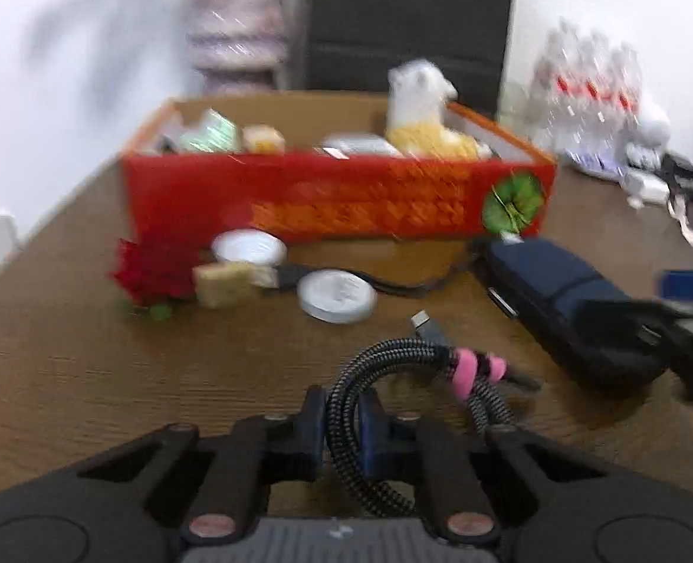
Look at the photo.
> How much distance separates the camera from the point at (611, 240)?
378 mm
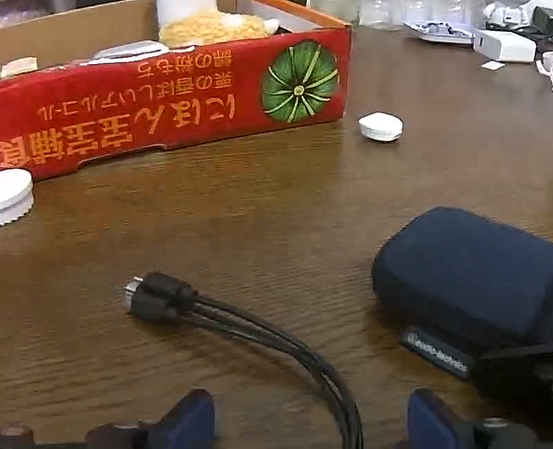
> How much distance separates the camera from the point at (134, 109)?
303 mm
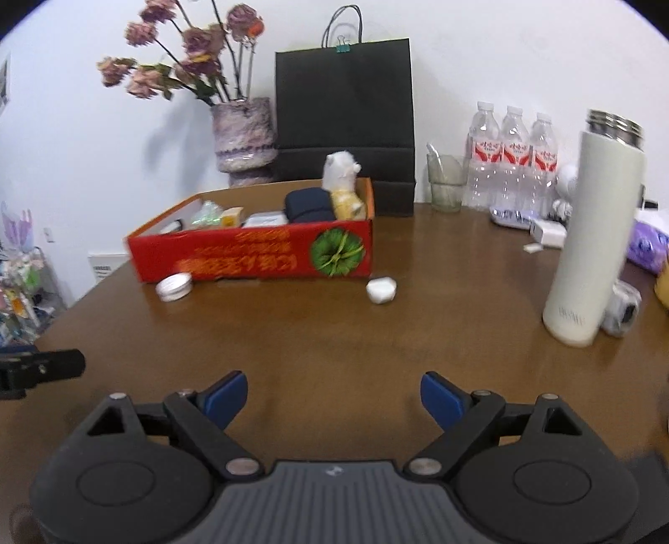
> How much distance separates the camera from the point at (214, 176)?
693 mm
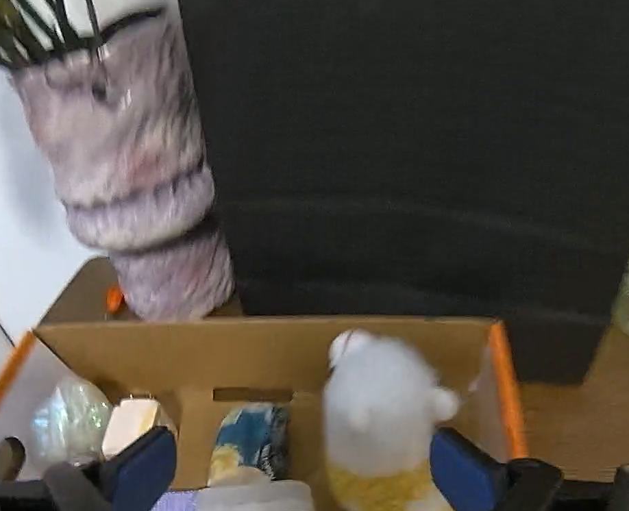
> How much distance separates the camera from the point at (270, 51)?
249 mm
